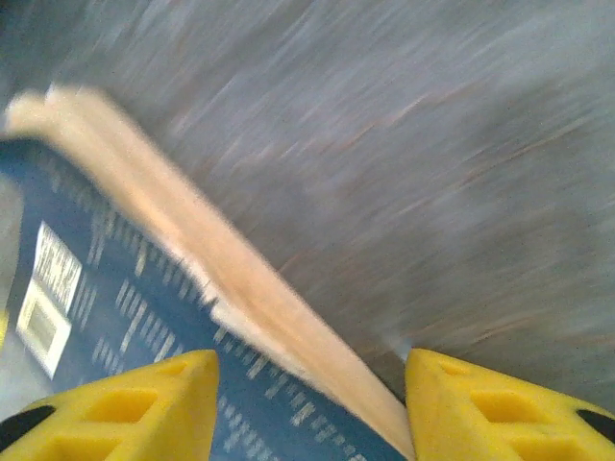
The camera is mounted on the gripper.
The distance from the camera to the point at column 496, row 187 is 7.7 centimetres.
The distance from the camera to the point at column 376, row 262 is 9.2 centimetres.
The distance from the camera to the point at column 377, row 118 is 8.5 centimetres.
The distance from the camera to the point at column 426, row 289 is 8.7 centimetres.
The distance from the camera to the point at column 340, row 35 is 8.5 centimetres.
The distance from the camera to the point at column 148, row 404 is 7.0 centimetres.
